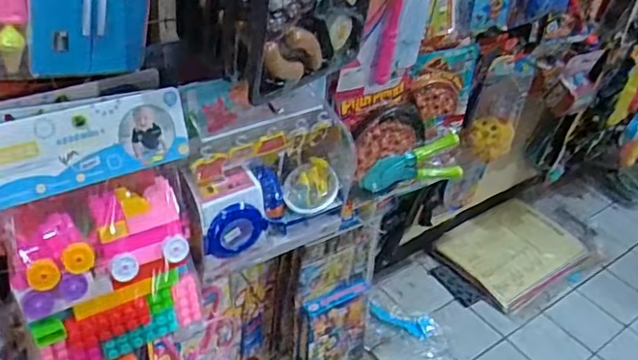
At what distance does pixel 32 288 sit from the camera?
58.4 centimetres

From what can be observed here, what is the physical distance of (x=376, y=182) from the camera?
1032 millimetres

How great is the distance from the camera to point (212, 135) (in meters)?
0.692

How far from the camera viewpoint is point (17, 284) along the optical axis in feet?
1.918

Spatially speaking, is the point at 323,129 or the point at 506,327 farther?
the point at 506,327

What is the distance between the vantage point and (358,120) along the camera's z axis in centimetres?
94.5

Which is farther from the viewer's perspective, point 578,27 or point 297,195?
point 578,27

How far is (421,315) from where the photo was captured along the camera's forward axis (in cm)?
191.7

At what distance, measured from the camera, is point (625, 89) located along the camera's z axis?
2103 millimetres

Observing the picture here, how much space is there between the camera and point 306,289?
1127mm

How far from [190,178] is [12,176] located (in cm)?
18.5

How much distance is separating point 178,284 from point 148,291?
1.87 inches

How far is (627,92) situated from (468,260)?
32.60 inches

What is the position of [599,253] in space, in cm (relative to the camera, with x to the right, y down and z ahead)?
(112.8, 29.3, 238.2)

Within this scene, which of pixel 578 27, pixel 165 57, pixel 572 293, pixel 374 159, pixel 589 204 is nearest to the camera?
pixel 165 57

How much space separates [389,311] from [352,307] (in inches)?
29.06

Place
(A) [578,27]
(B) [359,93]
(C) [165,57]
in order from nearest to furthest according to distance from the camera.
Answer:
1. (C) [165,57]
2. (B) [359,93]
3. (A) [578,27]

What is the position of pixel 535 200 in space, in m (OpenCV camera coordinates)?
(0.923, 0.089, 2.534)

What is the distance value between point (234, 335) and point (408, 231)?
88.9 cm

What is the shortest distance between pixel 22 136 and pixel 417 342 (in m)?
1.495

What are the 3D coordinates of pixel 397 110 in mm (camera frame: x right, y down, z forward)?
(131, -115, 989)

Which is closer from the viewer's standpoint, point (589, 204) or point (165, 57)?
point (165, 57)

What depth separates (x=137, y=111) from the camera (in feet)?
2.096
